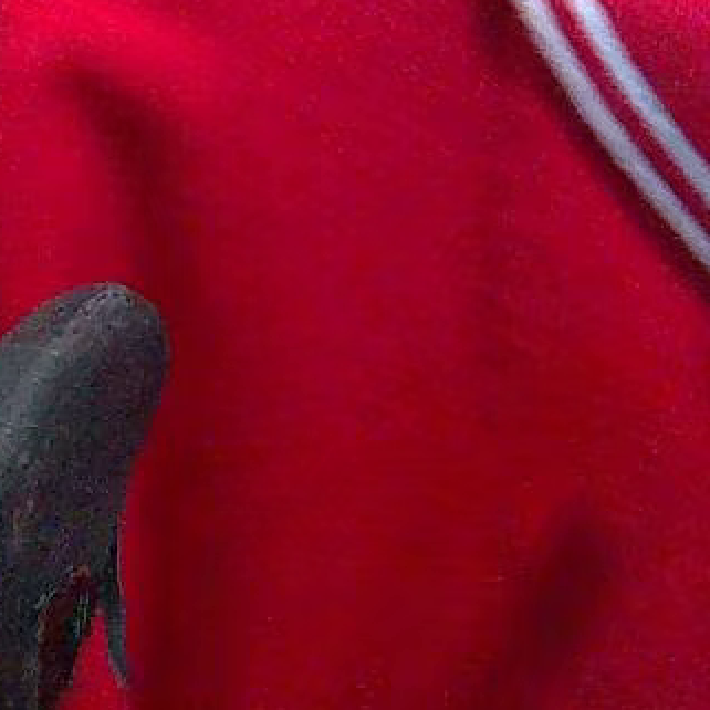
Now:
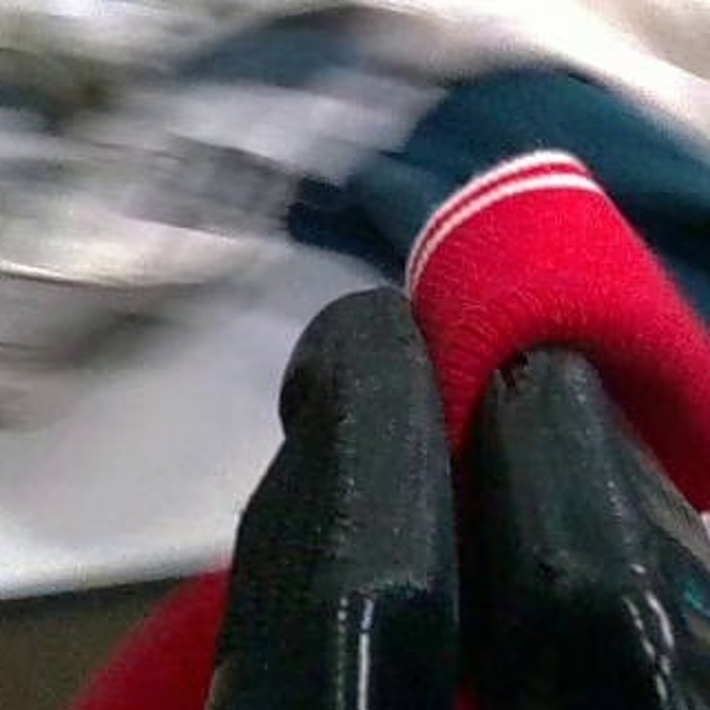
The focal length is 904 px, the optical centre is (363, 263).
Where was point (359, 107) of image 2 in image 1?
out of view
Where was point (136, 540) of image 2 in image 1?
out of view
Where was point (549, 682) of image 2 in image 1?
on the gripper
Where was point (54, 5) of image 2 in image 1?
out of view
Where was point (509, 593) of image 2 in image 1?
on the gripper
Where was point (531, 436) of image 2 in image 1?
on the gripper
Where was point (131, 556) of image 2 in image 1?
out of view
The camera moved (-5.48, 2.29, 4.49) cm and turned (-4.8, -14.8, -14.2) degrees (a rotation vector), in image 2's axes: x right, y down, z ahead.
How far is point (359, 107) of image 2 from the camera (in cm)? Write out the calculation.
Same point in image 1: out of view, so can't triangulate
Estimated depth ≈ 42.5 cm
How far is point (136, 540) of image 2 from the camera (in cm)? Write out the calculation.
Same point in image 1: out of view, so can't triangulate
Estimated depth ≈ 28.1 cm
